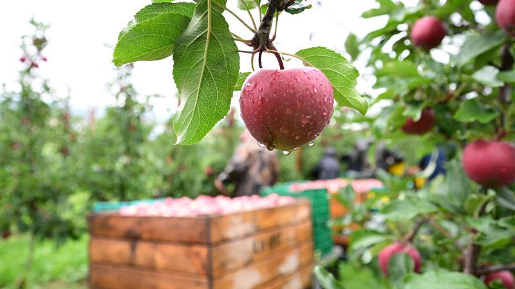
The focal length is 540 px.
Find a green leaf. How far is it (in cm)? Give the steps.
Position in the image: (337, 76)
Edges: (313, 47), (366, 110)
Apparent size = sqrt((366 - 313)^2 + (110 - 47)^2) = 82 px
Actual size: about 6.7 cm
Depth = focal length * actual size / apparent size = 540 * 6.7 / 82 = 44.1 cm
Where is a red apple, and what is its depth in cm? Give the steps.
Position in the image: (286, 106)
Edges: (241, 114), (333, 98)
Apparent size = sqrt((333 - 241)^2 + (114 - 98)^2) = 93 px
Actual size: about 7.6 cm
Depth = focal length * actual size / apparent size = 540 * 7.6 / 93 = 44.1 cm
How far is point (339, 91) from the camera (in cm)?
44.6
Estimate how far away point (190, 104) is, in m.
0.421
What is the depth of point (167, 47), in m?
0.427
